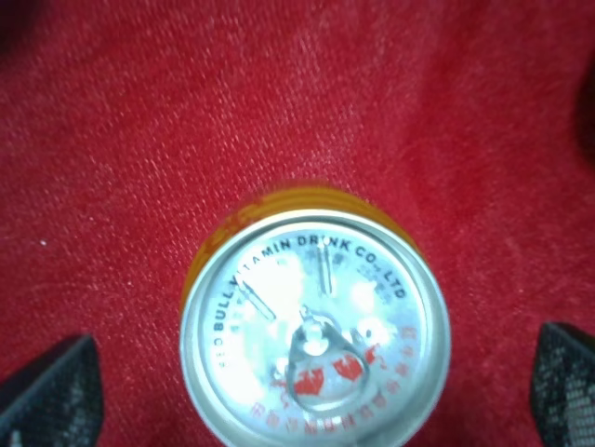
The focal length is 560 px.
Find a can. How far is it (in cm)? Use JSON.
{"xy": [314, 331], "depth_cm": 12.4}
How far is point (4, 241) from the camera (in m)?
0.206
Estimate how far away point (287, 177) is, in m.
0.209
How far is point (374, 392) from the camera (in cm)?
12.7
